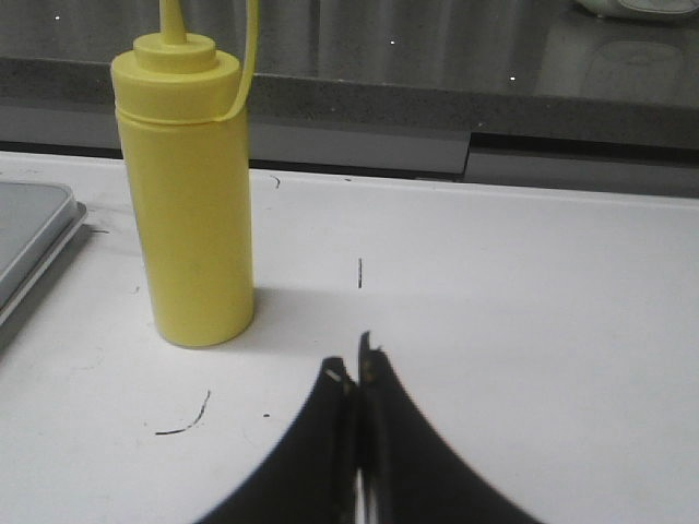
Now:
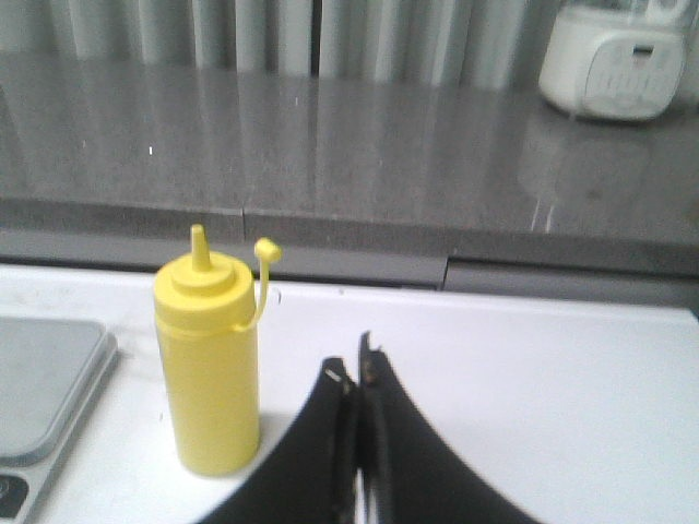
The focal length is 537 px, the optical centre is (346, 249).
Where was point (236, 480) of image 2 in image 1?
[227, 347]
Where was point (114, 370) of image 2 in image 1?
[83, 245]
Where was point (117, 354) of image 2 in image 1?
[88, 227]
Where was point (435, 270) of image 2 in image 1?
[455, 158]
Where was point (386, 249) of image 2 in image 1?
[400, 124]
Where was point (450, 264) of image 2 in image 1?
[472, 147]
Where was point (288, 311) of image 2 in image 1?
[288, 195]
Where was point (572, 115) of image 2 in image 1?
[601, 14]
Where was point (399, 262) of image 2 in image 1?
[414, 144]
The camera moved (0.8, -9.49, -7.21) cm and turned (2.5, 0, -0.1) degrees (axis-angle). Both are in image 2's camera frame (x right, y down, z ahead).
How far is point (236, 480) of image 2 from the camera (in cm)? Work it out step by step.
Same point in image 1: (227, 347)
Lens distortion: small
With the camera's turn undone = (227, 347) rotated by (-2.5, 0, 0.1) degrees = (226, 371)
Parallax in y = 371 − 480 = -109 px
Pixels from centre = 371 − 249 = 122 px
Depth = (focal length × move down − pixels from centre × move ahead) / parallax = (537 × (-9.49) − 122 × (-7.21)) / (-109) = (-5096.13 − (-879.62)) / (-109) = -4216.51 / (-109) = 38.7 cm
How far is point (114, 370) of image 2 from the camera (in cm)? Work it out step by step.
Same point in image 1: (83, 245)
Lens distortion: small
With the camera's turn undone = (83, 245) rotated by (-2.5, 0, 0.1) degrees = (83, 268)
Parallax in y = 268 − 370 = -102 px
Pixels from centre = 268 − 249 = 19 px
Depth = (focal length × move down − pixels from centre × move ahead) / parallax = (537 × (-9.49) − 19 × (-7.21)) / (-102) = (-5096.13 − (-136.99)) / (-102) = -4959.14 / (-102) = 48.6 cm
